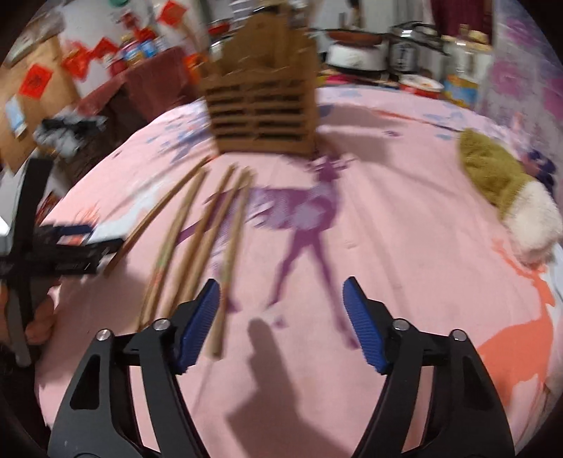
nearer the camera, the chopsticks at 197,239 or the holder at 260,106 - the chopsticks
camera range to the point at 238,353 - 12 cm
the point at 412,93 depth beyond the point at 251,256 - 23 cm
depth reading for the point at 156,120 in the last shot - 54 cm
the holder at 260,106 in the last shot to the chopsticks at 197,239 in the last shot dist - 17 cm
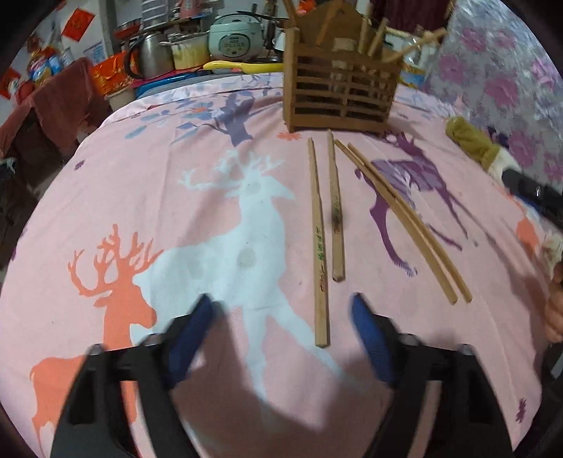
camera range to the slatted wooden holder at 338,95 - 22 cm
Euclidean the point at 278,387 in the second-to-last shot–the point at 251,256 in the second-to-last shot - 10 cm
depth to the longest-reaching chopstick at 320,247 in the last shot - 15 cm
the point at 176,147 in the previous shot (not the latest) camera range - 34 cm
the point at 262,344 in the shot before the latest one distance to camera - 12 cm
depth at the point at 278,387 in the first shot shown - 10 cm
